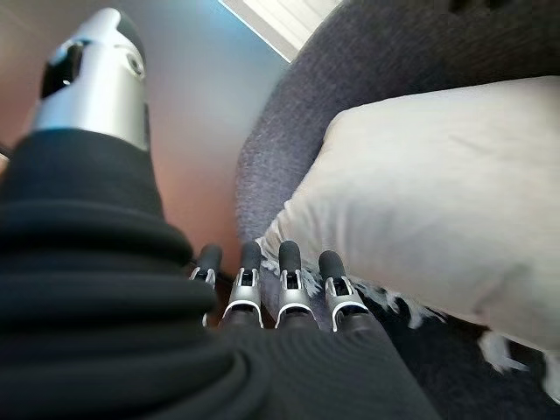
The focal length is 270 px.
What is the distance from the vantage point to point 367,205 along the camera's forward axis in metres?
0.356

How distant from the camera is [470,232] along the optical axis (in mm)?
285

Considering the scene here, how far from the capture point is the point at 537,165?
28.8 cm

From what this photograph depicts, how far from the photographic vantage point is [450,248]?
29.6 cm

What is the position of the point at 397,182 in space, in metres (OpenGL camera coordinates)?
(0.171, 0.013, -0.345)

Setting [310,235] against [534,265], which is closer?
[534,265]

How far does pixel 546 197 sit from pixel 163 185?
0.877m

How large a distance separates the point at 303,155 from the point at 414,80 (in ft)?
0.866

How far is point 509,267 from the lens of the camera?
0.263 m

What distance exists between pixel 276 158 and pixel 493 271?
41.5 cm

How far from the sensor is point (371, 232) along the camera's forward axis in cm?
35.2

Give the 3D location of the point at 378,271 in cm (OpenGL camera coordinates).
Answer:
(15.5, -10.3, -36.2)

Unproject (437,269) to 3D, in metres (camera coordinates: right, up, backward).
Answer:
(0.196, -0.085, -0.307)

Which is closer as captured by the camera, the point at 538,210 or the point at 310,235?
the point at 538,210

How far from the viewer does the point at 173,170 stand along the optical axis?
88.4 centimetres

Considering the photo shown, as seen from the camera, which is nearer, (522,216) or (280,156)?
(522,216)

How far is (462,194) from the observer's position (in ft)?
0.990

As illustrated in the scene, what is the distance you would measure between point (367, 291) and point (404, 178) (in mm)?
186

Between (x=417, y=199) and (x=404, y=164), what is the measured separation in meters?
0.056

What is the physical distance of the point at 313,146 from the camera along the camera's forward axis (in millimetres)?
631

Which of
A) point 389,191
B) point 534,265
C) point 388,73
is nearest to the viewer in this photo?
point 534,265

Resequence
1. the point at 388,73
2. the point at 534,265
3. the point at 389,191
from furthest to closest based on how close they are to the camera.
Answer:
1. the point at 388,73
2. the point at 389,191
3. the point at 534,265

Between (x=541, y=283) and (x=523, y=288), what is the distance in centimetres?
1.4
